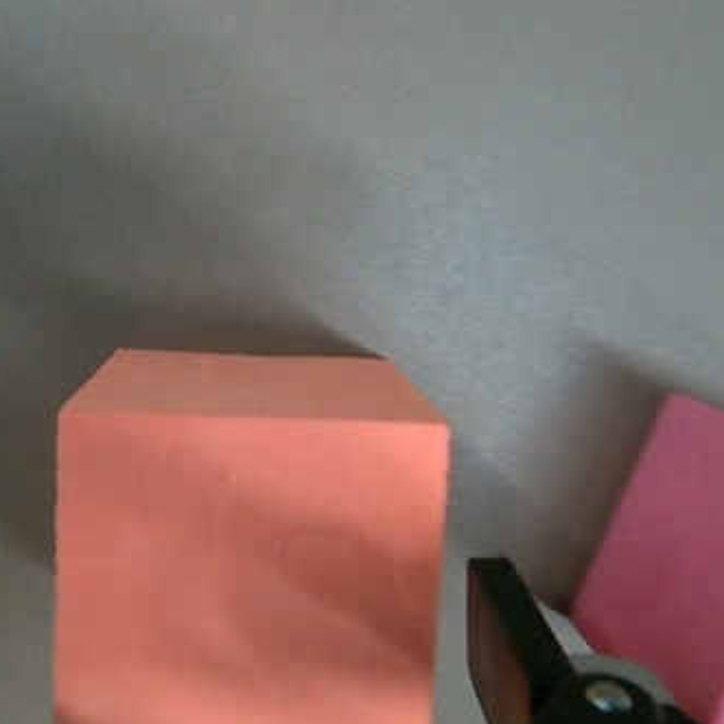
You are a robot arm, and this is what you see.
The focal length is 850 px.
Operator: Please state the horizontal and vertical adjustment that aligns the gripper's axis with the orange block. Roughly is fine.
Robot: Right 1 cm, up 3 cm
